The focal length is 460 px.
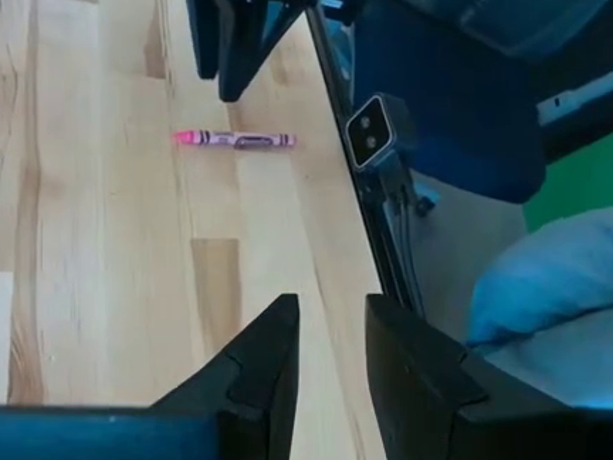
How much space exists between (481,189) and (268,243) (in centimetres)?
84.6

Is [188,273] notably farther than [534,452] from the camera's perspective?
Yes

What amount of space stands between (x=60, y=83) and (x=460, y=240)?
136.4 cm

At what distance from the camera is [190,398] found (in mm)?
59

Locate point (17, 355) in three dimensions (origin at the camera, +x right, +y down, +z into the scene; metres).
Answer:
(-0.139, 0.061, 0.215)

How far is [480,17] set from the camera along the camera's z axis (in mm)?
1108

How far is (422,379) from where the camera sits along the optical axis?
6.8 cm

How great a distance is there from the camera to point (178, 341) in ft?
0.823

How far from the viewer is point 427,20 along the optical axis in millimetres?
1118

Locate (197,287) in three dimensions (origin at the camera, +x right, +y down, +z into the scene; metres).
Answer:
(-0.065, 0.034, 0.270)

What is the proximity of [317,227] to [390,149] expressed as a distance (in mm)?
77

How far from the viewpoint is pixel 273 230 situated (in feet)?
1.022

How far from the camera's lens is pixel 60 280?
0.782ft

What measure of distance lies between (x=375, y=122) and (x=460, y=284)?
3.794 ft

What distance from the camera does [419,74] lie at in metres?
1.005

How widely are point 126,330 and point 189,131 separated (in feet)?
0.461

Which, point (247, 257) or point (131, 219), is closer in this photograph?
point (131, 219)

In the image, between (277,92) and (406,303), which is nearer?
(406,303)

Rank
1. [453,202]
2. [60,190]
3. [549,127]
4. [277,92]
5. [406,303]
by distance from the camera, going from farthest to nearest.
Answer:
[453,202], [549,127], [277,92], [406,303], [60,190]

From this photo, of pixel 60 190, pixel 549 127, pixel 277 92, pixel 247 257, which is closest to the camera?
pixel 60 190

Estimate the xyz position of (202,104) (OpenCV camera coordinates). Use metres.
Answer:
(-0.076, -0.091, 0.335)

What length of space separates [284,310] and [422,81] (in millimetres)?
999

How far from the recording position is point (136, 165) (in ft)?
0.947
